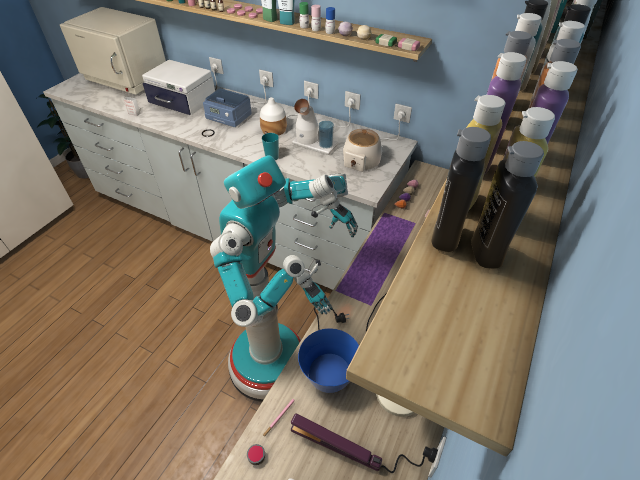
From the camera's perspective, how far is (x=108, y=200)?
3196mm

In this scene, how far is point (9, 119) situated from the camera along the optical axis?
2.50 meters

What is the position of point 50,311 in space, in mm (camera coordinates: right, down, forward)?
(-1560, 414, 2525)

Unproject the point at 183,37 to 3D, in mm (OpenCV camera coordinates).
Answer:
(-779, -1155, 2489)

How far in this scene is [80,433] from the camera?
2.05 m

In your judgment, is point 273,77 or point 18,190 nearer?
point 273,77

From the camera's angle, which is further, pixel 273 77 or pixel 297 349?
pixel 273 77

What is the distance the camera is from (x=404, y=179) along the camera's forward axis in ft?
7.04

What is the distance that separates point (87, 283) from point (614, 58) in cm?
278.0

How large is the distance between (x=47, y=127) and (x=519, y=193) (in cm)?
374.2

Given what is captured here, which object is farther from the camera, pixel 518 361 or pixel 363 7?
pixel 363 7

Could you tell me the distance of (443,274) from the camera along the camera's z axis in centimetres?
57.6

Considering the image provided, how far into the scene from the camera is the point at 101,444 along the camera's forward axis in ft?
6.61

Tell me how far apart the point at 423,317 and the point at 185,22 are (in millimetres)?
2446

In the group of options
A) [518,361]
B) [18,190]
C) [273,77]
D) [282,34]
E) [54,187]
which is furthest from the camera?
[54,187]

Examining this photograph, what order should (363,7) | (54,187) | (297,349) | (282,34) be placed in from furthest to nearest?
(54,187), (282,34), (363,7), (297,349)

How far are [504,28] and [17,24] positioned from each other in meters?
3.05

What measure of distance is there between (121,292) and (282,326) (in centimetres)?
107.0

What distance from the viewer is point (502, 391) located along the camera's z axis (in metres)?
0.47

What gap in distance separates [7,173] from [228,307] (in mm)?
1539

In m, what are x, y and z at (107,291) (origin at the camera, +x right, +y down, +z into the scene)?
(-1.278, 0.310, 2.623)

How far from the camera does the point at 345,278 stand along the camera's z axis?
1719 mm

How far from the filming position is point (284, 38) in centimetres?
218.4
